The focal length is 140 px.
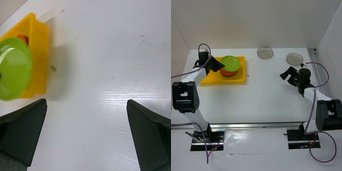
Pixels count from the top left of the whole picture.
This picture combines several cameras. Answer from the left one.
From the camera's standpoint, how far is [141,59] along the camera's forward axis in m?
0.233

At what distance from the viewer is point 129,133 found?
23.5cm

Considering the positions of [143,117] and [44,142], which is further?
[44,142]

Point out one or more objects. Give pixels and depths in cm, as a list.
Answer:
- green plate (10, 68): 37.2 cm
- bin (40, 46): 41.3 cm

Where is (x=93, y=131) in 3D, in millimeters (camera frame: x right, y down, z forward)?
(16, 96, 290)

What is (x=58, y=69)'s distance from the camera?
392 mm

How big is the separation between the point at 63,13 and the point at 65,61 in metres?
0.149

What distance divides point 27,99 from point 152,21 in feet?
1.441

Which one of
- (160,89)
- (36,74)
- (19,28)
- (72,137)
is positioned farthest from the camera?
(19,28)

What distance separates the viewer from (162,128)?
0.074m

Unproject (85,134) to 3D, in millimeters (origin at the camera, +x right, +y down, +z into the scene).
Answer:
(1, 106, 301)

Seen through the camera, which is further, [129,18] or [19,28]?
[19,28]

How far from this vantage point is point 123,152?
0.240 m

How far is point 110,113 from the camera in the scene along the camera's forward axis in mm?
265

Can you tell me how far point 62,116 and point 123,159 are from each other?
179 millimetres

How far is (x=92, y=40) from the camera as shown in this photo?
31.4cm

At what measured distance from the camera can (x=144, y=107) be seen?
11.3cm

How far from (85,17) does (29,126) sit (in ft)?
0.994
